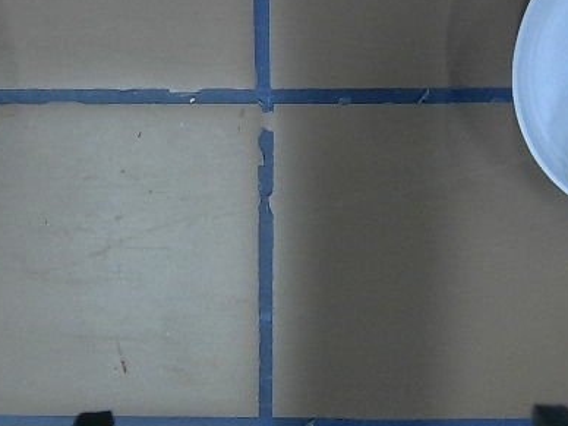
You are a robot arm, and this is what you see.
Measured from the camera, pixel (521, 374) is 19.7 inches away.
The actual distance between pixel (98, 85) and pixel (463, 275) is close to 11.1 inches.
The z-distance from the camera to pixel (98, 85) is 17.5 inches.
